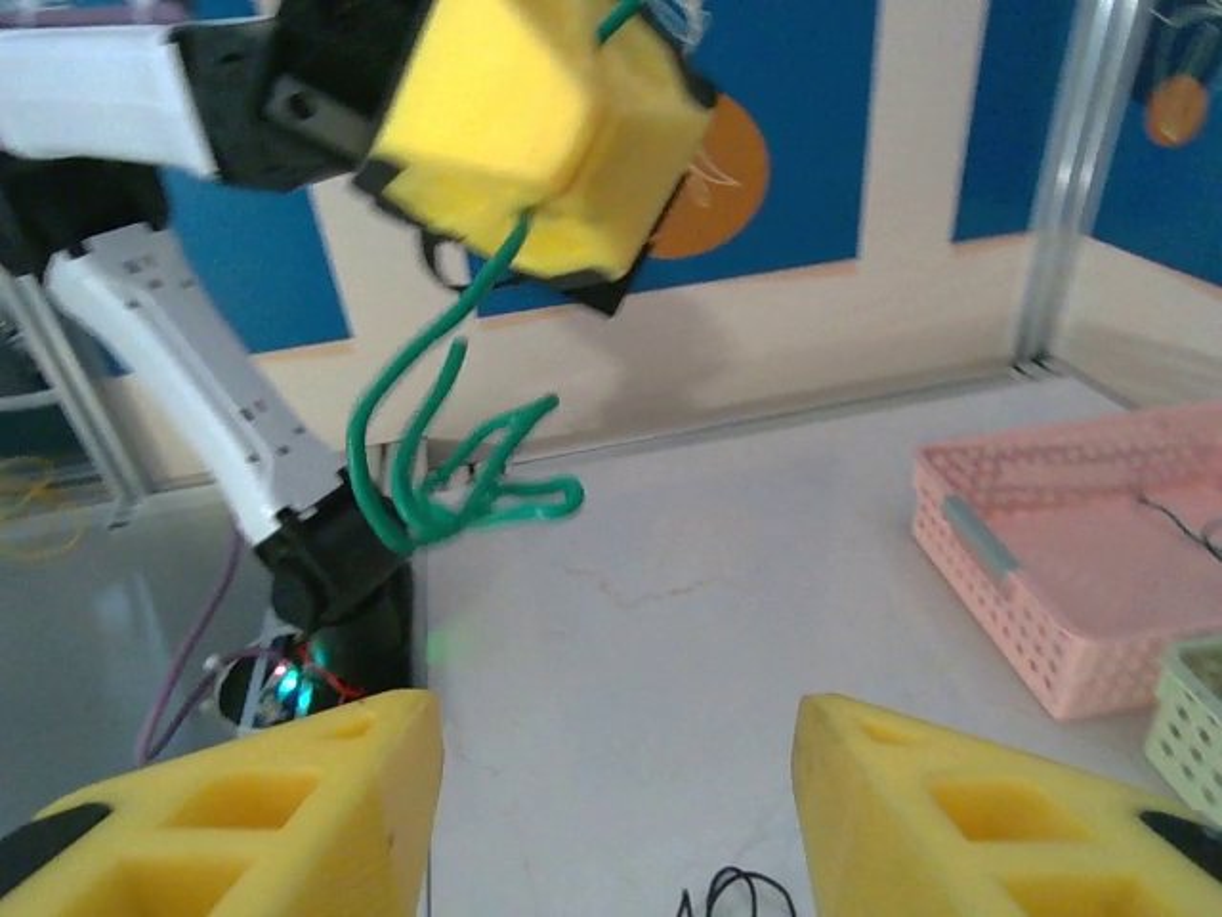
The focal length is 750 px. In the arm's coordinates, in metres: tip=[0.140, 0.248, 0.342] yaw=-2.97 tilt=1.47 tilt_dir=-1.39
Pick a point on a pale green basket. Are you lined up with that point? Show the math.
Pale green basket: at (1186, 734)
Going straight down, the gripper lands: below the picture
Offset right in the picture ≈ 0.285 m
Offset up in the picture ≈ 0.196 m
Picture right, in the arm's axes = (cos(yaw), sin(yaw)) = (cos(-2.97), sin(-2.97)) = (-0.985, -0.171)
Picture up, in the arm's axes = (-sin(yaw), cos(yaw)) = (0.171, -0.985)
Move = offset right × picture right + offset up × picture up = 0.285 × (-0.985, -0.171) + 0.196 × (0.171, -0.985) = (-0.247, -0.242) m
Goal = tip + move = (0.140, 0.248) + (-0.247, -0.242) = (-0.107, 0.006) m
Distance to move = √((-0.247)² + (-0.242)²) = 0.346 m
Lined up (within 0.02 m)? 0.346 ≥ 0.02, so no
